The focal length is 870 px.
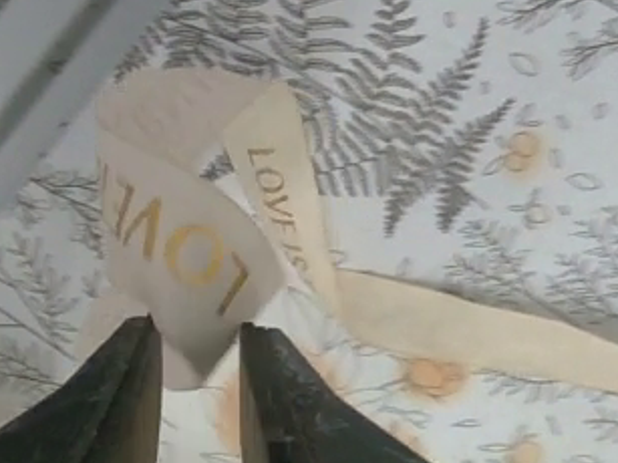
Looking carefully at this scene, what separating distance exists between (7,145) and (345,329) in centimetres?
13.2

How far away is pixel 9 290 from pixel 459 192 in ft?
0.518

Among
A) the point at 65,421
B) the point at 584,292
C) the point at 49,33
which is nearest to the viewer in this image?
the point at 65,421

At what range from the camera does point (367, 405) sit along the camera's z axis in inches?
4.05

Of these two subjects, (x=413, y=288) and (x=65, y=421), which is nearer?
(x=65, y=421)

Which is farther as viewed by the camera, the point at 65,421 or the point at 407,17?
the point at 407,17

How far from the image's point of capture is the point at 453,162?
0.984 ft

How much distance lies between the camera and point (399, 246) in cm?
30.1

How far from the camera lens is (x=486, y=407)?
0.312m

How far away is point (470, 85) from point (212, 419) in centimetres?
14.4

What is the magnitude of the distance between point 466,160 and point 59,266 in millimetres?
143

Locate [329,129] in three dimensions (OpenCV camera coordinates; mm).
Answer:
(6, -34, 294)

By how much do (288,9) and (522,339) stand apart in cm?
13.9

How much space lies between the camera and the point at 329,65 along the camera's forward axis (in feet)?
0.956

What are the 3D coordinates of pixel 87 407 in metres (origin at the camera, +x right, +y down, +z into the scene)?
(-0.026, 0.020, 0.097)

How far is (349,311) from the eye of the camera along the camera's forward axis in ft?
0.991

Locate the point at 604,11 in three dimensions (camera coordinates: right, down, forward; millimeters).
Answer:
(97, -73, 299)

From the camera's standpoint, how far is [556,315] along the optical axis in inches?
12.21

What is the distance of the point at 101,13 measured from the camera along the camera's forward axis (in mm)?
286

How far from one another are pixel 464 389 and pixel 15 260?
16.2cm

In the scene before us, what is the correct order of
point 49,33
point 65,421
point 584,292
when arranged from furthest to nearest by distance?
point 584,292 → point 49,33 → point 65,421

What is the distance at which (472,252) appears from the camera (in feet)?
0.999

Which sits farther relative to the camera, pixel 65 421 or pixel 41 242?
pixel 41 242
